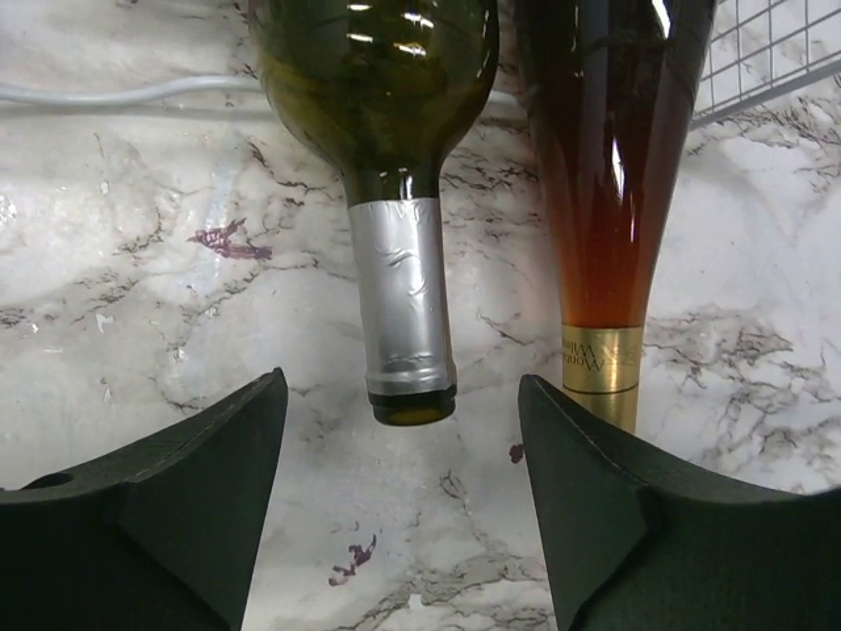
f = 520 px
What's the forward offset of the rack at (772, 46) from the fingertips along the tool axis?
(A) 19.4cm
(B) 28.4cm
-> A
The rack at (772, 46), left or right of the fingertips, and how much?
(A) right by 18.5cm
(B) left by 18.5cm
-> A
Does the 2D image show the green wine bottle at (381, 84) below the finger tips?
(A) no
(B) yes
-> A
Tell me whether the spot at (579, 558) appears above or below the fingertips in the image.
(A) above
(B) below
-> B
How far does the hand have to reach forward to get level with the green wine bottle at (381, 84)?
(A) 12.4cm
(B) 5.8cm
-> B
